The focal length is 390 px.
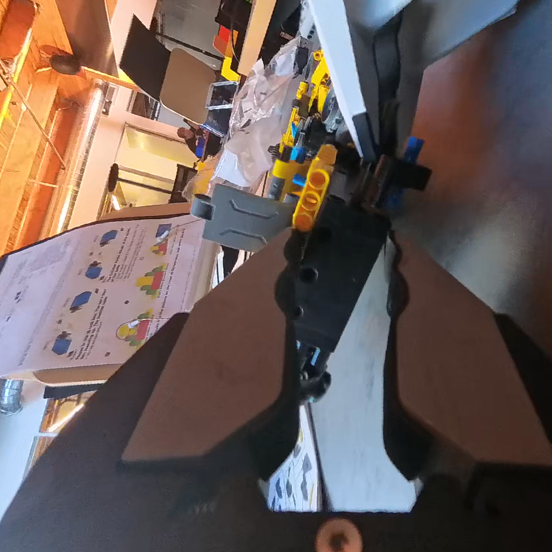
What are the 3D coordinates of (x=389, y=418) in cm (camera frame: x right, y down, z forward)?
(2.2, 2.6, 7.2)

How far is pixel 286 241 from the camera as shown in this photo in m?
0.122

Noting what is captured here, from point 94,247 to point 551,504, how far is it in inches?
30.48

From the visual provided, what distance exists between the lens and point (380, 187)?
0.435ft

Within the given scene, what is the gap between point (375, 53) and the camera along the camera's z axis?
142mm

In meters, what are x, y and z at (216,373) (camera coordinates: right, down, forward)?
(-0.011, 0.019, 0.082)

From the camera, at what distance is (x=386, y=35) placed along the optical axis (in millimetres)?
142

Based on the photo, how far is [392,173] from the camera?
0.428ft

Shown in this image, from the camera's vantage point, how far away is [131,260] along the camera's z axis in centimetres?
70.2

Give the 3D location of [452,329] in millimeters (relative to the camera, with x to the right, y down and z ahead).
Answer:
(40, 12, 83)

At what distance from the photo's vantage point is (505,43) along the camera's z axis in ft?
0.448

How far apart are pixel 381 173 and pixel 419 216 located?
2.05 inches

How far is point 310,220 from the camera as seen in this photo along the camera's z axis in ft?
0.460

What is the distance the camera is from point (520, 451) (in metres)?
0.059
